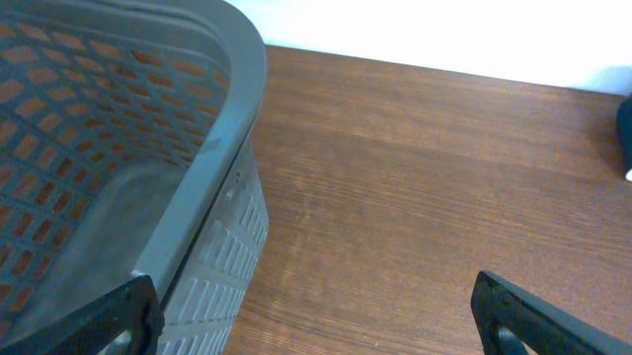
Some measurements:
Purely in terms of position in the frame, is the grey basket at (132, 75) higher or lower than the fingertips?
higher
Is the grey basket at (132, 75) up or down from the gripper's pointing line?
up
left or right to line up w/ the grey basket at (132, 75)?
left
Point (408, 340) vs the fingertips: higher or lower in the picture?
lower
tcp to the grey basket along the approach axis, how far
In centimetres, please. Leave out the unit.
20.8
